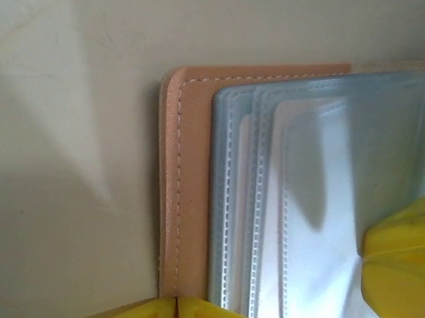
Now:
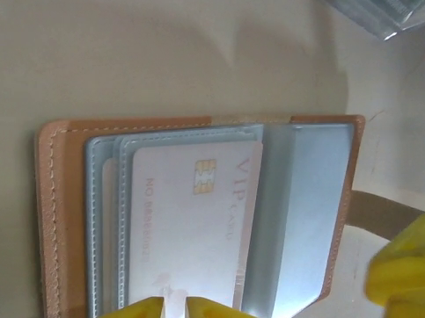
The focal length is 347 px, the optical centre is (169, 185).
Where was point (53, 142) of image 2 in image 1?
[181, 94]
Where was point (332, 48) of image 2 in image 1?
out of view
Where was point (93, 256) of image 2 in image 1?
[225, 236]
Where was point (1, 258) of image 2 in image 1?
[118, 235]
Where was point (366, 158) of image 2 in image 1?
out of view
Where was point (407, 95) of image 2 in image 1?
out of view
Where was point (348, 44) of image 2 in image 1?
out of view
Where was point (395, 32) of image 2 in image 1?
out of view
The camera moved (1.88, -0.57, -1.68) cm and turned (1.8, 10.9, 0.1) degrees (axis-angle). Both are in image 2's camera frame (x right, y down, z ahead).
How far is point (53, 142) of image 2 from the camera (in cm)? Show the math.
Match in image 1: (181, 94)
Lens distortion: small
With the camera's turn undone = (181, 94) rotated by (-1.8, -10.9, -0.1) degrees = (115, 105)
Disparity in x = 115 - 53 = 62 px
Pixels from centre = 115 - 169 = -54 px
Depth = (focal length · move right - pixels from centre · move ahead) / disparity = (347 · 1.88 - (-54) · (-1.68)) / 62 = (652.36 - 90.72) / 62 = 561.64 / 62 = 9.1 cm
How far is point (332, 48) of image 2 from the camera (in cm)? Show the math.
Match in image 1: out of view, so can't triangulate
Estimated depth ≈ 15.2 cm
